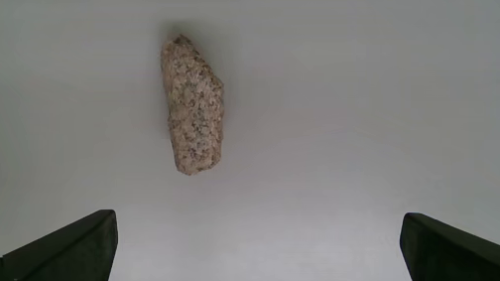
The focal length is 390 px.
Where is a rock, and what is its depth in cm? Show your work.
Pixel: (194, 90)
Endpoints: (187, 39), (203, 169)
Apparent size = sqrt((203 - 187)**2 + (169 - 39)**2) = 131 px
True size ~ 6.7 cm
Depth = focal length * true size / apparent size = 390 * 6.7 / 131 = 19.9 cm
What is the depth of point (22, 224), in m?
0.23
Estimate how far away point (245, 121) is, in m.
0.23
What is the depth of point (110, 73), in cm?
21.4
